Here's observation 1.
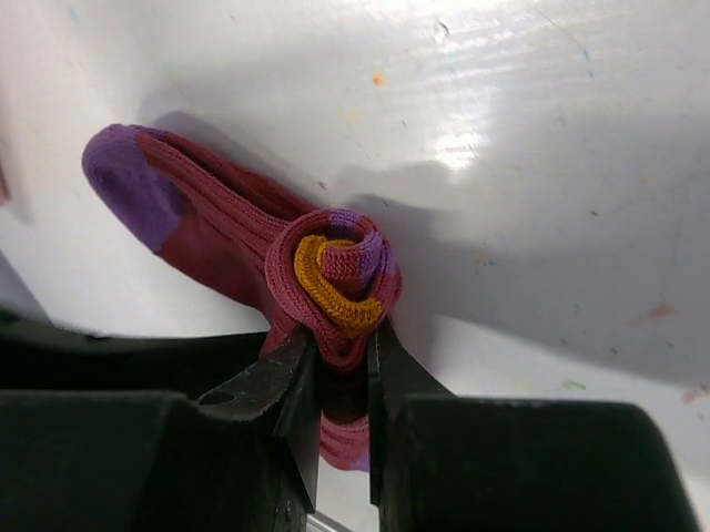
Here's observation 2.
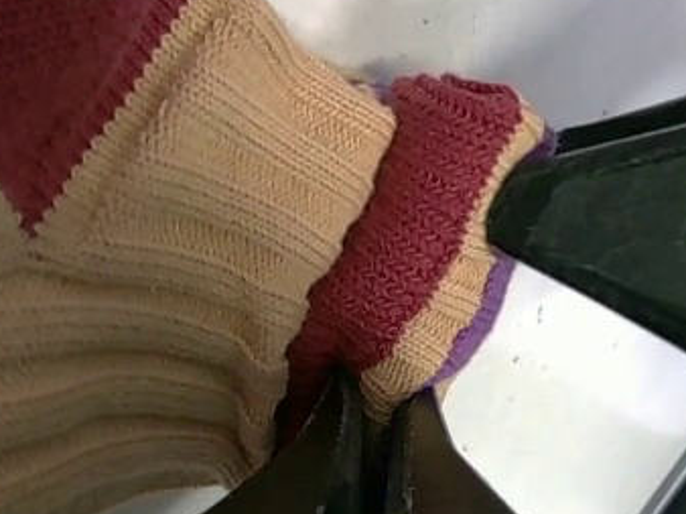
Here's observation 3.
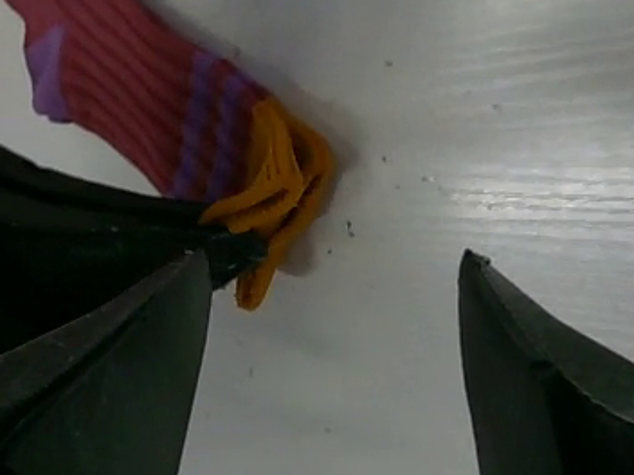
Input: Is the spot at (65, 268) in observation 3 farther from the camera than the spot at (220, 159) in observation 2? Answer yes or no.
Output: Yes.
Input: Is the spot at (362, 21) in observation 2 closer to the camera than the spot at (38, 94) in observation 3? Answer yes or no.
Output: Yes.
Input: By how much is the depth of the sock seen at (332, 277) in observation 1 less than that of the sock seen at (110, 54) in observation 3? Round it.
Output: 8 inches.
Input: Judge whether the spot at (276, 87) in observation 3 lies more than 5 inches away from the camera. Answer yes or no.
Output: Yes.
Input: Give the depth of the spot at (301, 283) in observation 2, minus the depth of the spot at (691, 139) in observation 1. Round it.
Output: 2 inches.
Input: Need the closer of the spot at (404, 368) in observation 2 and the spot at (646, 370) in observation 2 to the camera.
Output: The spot at (404, 368) in observation 2.
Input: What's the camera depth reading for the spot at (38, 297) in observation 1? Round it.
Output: About 20 inches.
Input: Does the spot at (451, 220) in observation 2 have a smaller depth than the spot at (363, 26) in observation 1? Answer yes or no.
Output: No.
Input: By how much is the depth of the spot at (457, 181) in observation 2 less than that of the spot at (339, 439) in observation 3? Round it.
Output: 7 inches.
